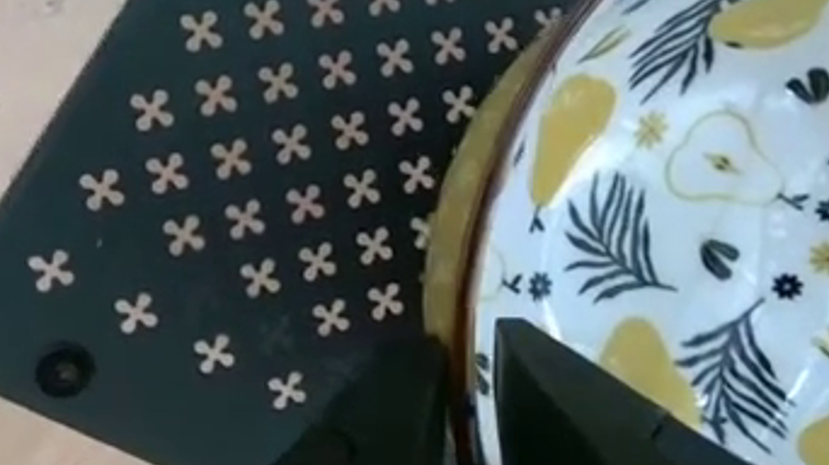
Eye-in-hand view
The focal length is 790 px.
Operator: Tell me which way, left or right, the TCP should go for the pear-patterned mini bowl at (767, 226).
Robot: Right
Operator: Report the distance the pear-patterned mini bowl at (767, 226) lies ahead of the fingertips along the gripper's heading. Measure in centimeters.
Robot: 4.6 cm
